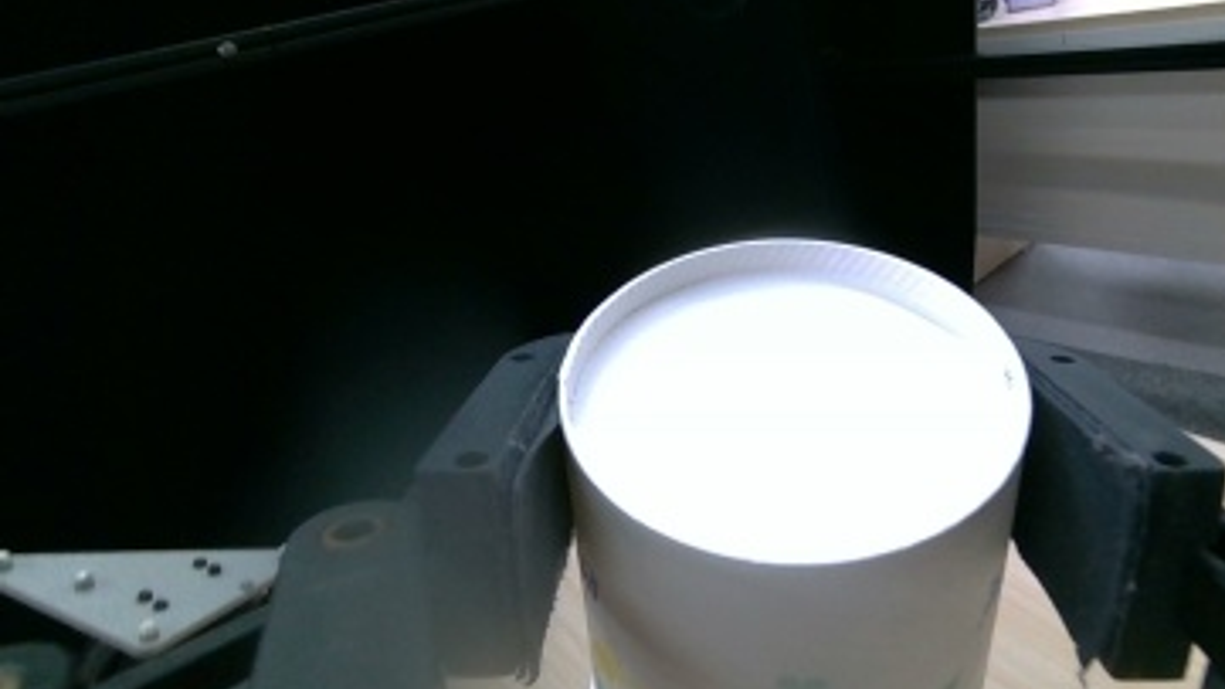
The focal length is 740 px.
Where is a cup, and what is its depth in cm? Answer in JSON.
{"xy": [799, 497], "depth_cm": 7.7}
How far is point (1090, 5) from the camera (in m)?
1.473
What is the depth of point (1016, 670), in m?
0.348
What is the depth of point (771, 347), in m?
0.093
